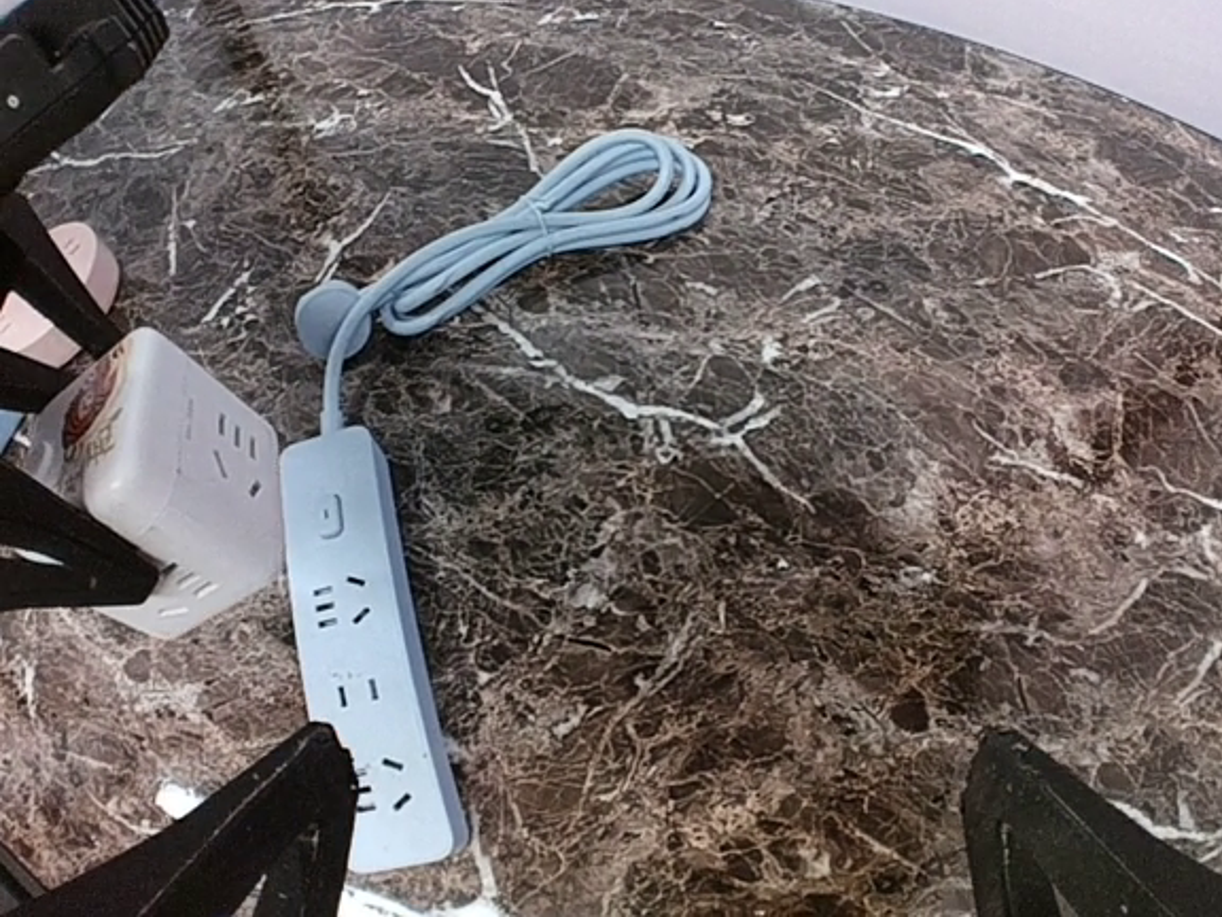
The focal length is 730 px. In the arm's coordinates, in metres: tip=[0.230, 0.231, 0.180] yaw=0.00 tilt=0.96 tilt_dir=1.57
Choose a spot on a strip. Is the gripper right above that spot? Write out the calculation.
Strip: at (361, 652)
Where the gripper would land: (663, 782)
Gap right in the image ≈ -0.110 m
Gap up in the image ≈ 0.041 m
Image right, in the arm's axes = (cos(yaw), sin(yaw)) = (cos(0.00), sin(0.00)) = (1.000, 0.000)
Image up, in the arm's axes = (-sin(yaw), cos(yaw)) = (0.000, 1.000)
Move = gap right * image right + gap up * image up = -0.110 * (1.000, 0.000) + 0.041 * (0.000, 1.000) = (-0.110, 0.041) m
New position = tip + move = (0.230, 0.231) + (-0.110, 0.041) = (0.120, 0.272) m
Length of the move = sqrt((-0.110)^2 + 0.041^2) = 0.117 m
Lined up (within 0.02 m)? 0.117 >= 0.02, so no
